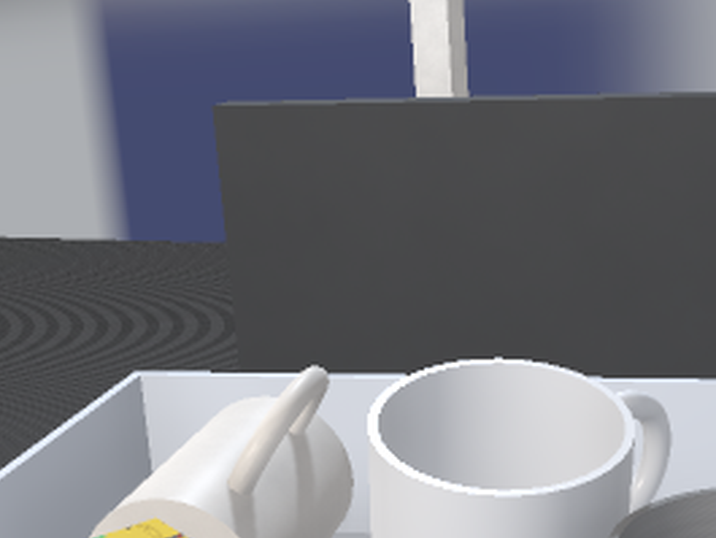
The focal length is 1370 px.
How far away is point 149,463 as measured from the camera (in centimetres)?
61.9

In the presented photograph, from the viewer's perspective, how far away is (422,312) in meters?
0.877

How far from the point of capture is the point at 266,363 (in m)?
0.936

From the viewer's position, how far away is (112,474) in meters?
0.584
